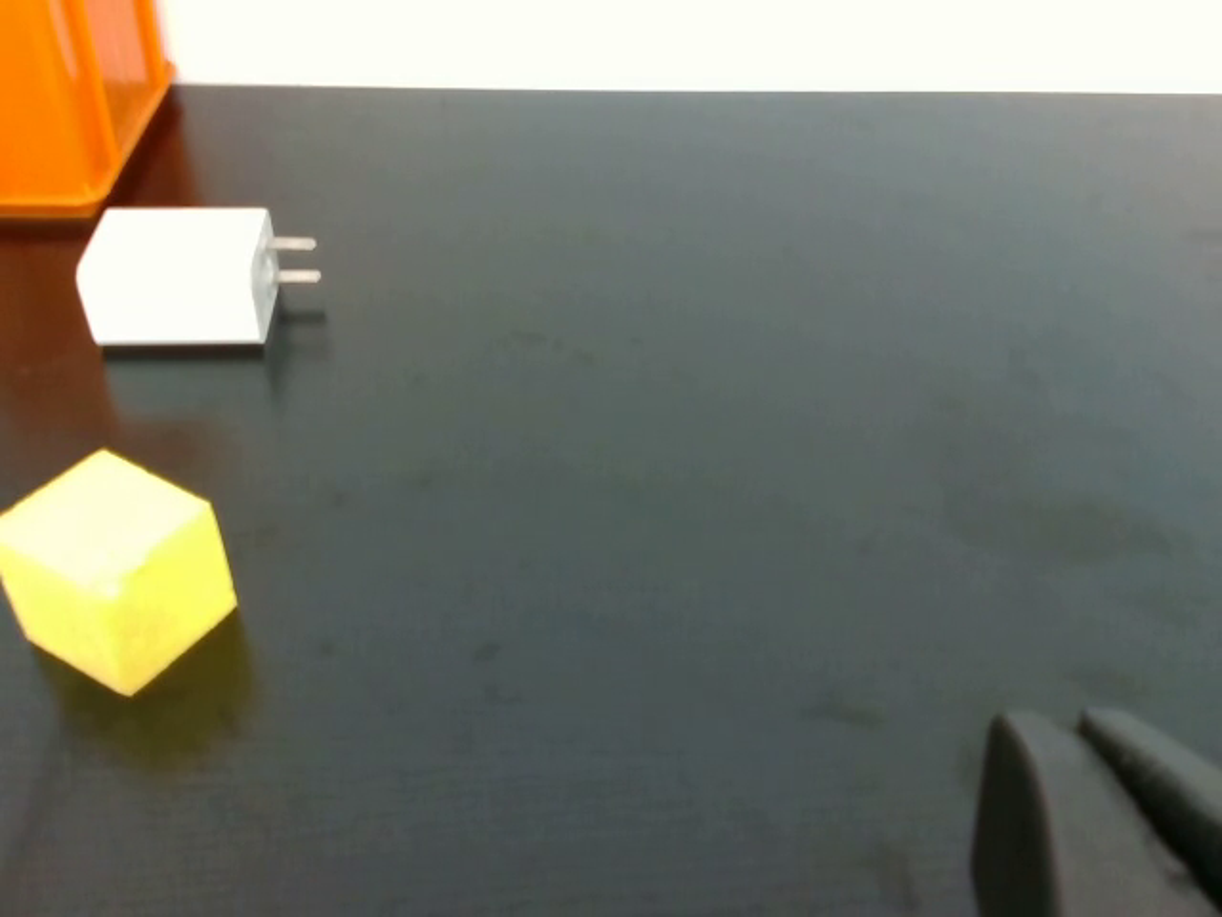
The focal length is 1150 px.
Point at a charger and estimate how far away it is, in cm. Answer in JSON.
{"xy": [167, 276], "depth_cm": 35.9}
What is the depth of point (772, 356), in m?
0.384
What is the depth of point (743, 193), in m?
0.472
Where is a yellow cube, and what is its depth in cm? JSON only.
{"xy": [111, 554], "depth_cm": 25.6}
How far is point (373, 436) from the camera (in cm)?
34.5
